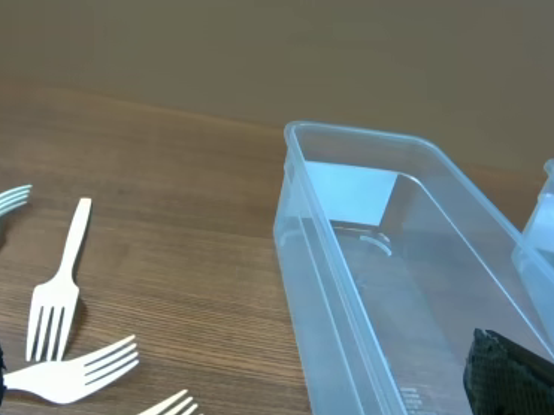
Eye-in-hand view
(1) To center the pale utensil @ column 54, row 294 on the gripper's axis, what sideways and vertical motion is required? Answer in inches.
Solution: left: 5 inches, then down: 5 inches
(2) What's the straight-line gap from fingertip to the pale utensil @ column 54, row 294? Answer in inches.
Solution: 10 inches
